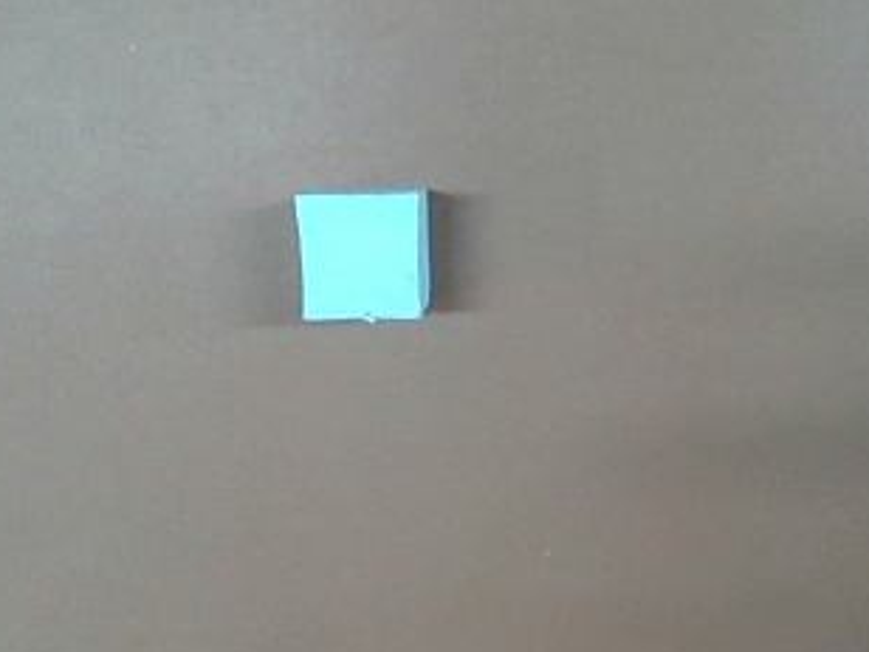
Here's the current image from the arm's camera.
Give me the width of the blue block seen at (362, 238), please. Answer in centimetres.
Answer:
Close to 5.9 centimetres.
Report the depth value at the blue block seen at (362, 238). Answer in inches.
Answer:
It's 20.4 inches away.
